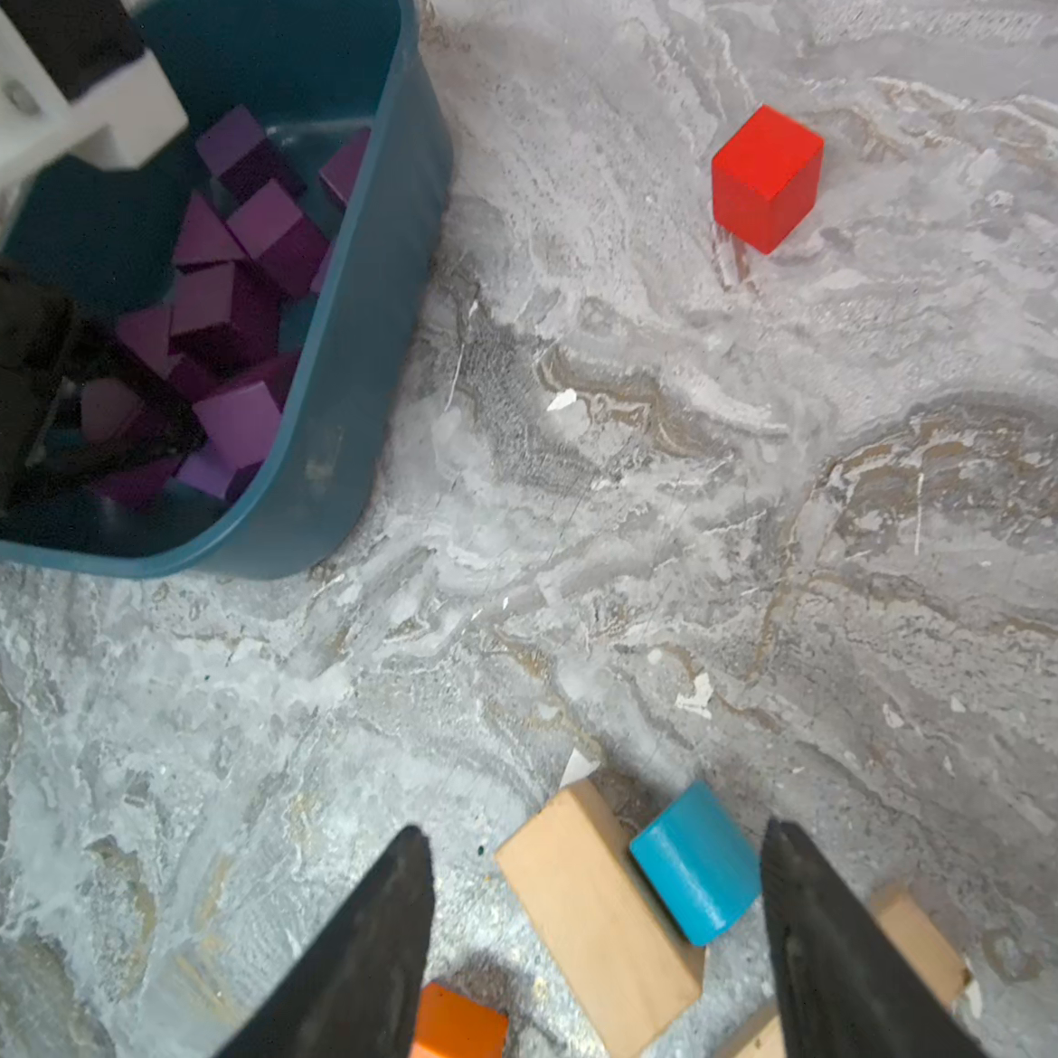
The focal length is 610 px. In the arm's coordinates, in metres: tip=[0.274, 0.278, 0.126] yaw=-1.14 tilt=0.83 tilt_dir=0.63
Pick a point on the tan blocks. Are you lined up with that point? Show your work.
Tan blocks: pixel (597, 930)
Spot straight below the gripper: (671, 811)
Error right in the image ≈ -0.022 m
Error up in the image ≈ -0.028 m
Image right, in the arm's axes = (cos(yaw), sin(yaw)) = (cos(-1.14), sin(-1.14)) = (0.418, -0.909)
Image up, in the arm's axes = (-sin(yaw), cos(yaw)) = (0.909, 0.418)
Move = error right × image right + error up × image up = -0.022 × (0.418, -0.909) + (-0.028) × (0.909, 0.418) = (-0.035, 0.008) m
Goal = tip + move = (0.274, 0.278) + (-0.035, 0.008) = (0.239, 0.286) m
Distance to move = √((-0.035)² + 0.008²) = 0.036 m
Lined up (within 0.02 m)? 0.036 ≥ 0.02, so no
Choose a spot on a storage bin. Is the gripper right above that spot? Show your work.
Storage bin: pixel (382, 339)
Spot straight below the gripper: (671, 811)
Error right in the image ≈ -0.109 m
Error up in the image ≈ 0.159 m
Image right, in the arm's axes = (cos(yaw), sin(yaw)) = (cos(-1.14), sin(-1.14)) = (0.418, -0.909)
Image up, in the arm's axes = (-sin(yaw), cos(yaw)) = (0.909, 0.418)
Move = error right × image right + error up × image up = -0.109 × (0.418, -0.909) + 0.159 × (0.909, 0.418) = (0.099, 0.166) m
Goal = tip + move = (0.274, 0.278) + (0.099, 0.166) = (0.373, 0.444) m
Distance to move = √(0.099² + 0.166²) = 0.193 m
Lined up (within 0.02 m)? 0.193 ≥ 0.02, so no
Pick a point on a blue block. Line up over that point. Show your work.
Blue block: pixel (697, 868)
Spot straight below the gripper: (671, 811)
Error right in the image ≈ 0.006 m
Error up in the image ≈ -0.013 m
Image right, in the arm's axes = (cos(yaw), sin(yaw)) = (cos(-1.14), sin(-1.14)) = (0.418, -0.909)
Image up, in the arm's axes = (-sin(yaw), cos(yaw)) = (0.909, 0.418)
Move = error right × image right + error up × image up = 0.006 × (0.418, -0.909) + (-0.013) × (0.909, 0.418) = (-0.009, -0.011) m
Goal = tip + move = (0.274, 0.278) + (-0.009, -0.011) = (0.265, 0.267) m
Distance to move = √((-0.009)² + (-0.011)²) = 0.014 m
Already lined up (within 0.02 m)? 0.014 < 0.02, so yes
